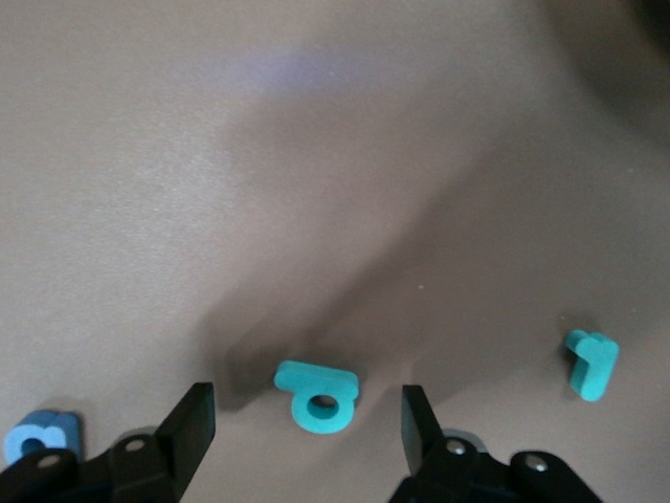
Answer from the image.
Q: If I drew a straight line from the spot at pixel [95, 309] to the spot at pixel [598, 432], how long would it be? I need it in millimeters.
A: 205 mm
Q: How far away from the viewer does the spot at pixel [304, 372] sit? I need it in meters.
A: Roughly 0.149 m from the viewpoint.
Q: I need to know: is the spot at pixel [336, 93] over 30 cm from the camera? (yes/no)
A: no
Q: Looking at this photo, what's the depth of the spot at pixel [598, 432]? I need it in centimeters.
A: 16.5 cm, roughly.
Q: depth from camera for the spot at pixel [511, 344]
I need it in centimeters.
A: Somewhere near 15.5 cm.
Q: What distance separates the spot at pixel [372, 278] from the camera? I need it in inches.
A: The spot at pixel [372, 278] sits about 5.8 in away.
